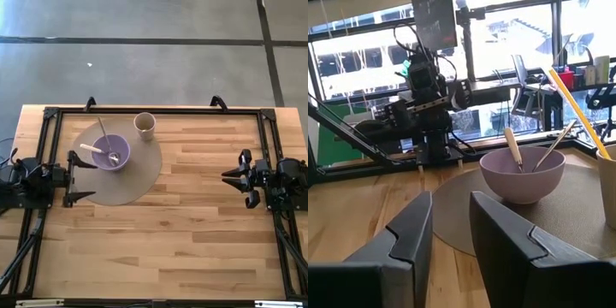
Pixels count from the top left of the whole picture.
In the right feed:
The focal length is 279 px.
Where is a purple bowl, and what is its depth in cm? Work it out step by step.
Position in the image: (523, 175)
Endpoints: (483, 175), (562, 175)
Span in pixels = 562 - 483 = 79 px
Physical span ~ 12.9 cm
Depth = focal length * physical span / span in pixels = 279 * 12.9 / 79 = 45.6 cm
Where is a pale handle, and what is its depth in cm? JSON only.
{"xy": [514, 148], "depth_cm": 56.1}
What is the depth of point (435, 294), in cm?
32.8
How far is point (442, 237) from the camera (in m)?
0.437
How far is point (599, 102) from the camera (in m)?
2.907
